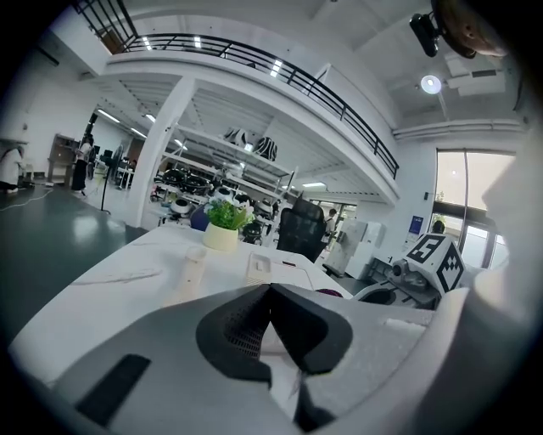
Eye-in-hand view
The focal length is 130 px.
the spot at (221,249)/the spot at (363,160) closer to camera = the spot at (221,249)
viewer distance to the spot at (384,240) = 2.7 metres
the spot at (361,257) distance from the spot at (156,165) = 4.6 metres
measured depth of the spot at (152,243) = 0.3 metres
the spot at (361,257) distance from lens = 2.9 metres
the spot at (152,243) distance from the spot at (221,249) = 0.2 metres
